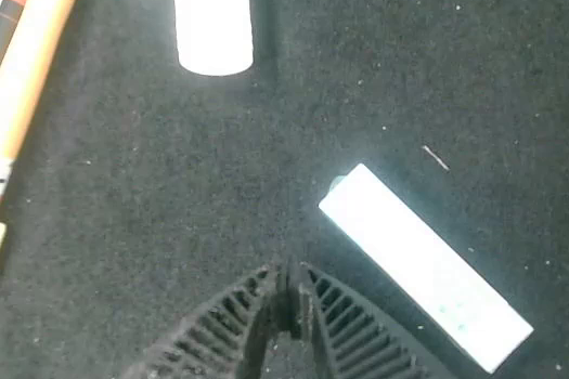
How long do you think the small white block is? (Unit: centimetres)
approx. 6.0 centimetres
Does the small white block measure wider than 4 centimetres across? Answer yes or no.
no
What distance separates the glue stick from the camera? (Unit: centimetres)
approx. 13.3 centimetres
